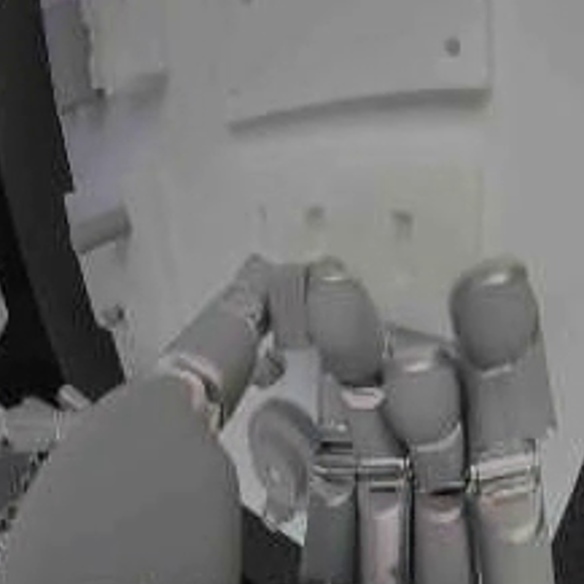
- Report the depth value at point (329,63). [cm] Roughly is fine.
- It's roughly 13 centimeters from the lens.
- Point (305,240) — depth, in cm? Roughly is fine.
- It's about 15 centimeters away.
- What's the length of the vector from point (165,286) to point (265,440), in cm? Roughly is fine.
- Approximately 10 centimeters.
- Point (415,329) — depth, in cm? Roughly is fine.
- That's 13 centimeters.
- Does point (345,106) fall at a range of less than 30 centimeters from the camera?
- yes
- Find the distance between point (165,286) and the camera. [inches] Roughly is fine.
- About 9 inches.
